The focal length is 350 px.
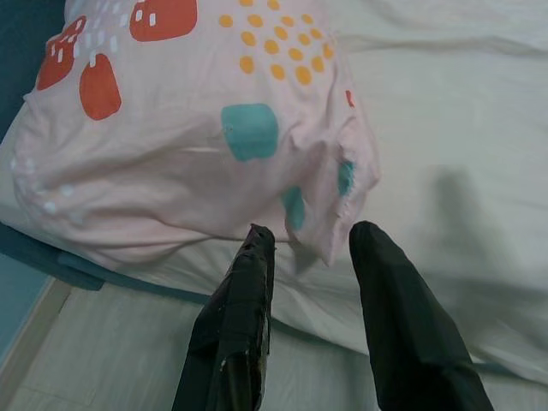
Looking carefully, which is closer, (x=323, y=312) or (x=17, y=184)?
(x=17, y=184)

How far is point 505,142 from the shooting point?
40.7 centimetres

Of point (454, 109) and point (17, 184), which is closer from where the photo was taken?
point (17, 184)

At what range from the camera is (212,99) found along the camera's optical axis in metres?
0.294

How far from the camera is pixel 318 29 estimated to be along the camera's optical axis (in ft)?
1.104

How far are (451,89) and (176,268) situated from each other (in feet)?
1.375

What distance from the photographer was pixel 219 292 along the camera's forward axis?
0.077m

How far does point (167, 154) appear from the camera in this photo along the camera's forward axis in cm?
31.3

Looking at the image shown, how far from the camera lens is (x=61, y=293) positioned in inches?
32.69

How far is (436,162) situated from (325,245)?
0.192 m

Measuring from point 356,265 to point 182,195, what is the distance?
273 mm

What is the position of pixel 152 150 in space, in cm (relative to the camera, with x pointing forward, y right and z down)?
(31.0, -11.1, -5.2)

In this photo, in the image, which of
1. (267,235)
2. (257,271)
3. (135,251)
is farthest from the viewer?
(135,251)

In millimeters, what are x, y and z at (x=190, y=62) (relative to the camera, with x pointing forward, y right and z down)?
(297, -75, -125)

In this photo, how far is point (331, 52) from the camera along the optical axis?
0.323 meters

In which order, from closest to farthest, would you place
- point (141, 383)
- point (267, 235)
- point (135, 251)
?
point (267, 235) → point (135, 251) → point (141, 383)

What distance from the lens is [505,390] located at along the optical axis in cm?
64.7

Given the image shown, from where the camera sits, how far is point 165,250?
394 mm

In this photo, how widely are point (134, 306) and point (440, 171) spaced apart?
72.5 centimetres

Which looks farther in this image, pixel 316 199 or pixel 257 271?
pixel 316 199

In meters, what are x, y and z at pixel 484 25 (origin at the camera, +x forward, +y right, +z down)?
(0.496, 0.291, -0.261)

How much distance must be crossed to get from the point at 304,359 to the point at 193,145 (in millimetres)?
554

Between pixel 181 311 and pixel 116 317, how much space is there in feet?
0.514
